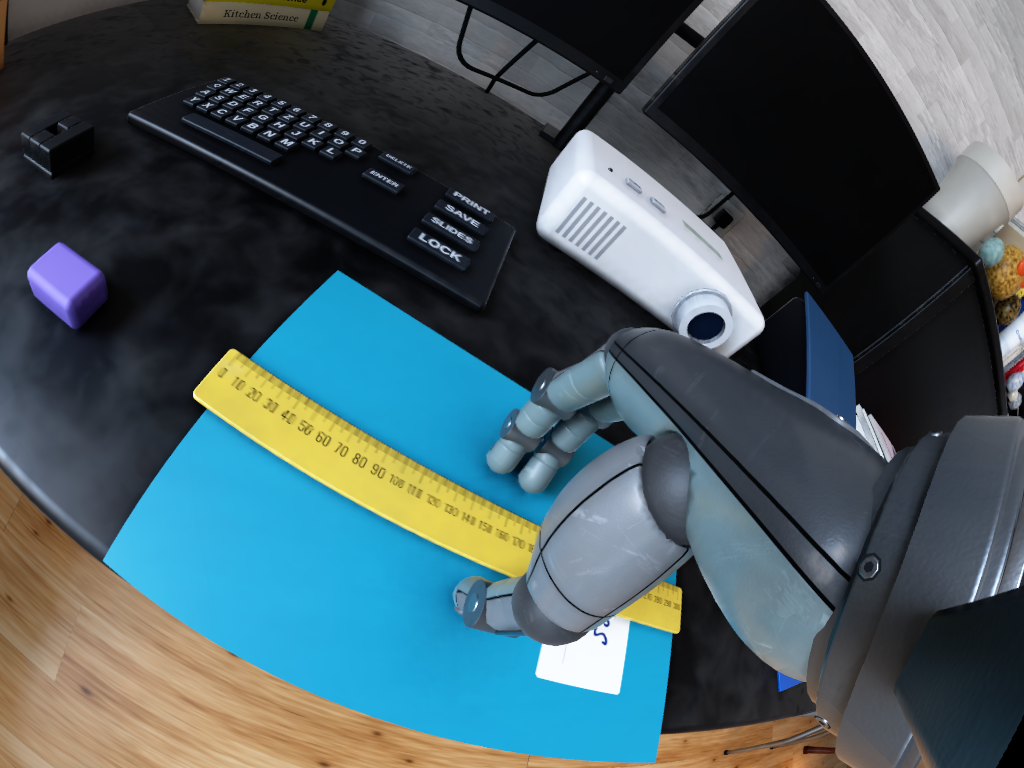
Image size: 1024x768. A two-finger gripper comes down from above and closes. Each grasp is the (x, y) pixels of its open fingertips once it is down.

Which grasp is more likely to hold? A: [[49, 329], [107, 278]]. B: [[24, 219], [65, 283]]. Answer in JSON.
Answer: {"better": "A", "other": "finger_hits_object"}

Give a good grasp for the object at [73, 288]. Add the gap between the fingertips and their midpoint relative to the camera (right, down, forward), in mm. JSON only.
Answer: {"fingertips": [[38, 326], [99, 265]], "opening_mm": 51, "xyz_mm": [-235, -48, 126]}

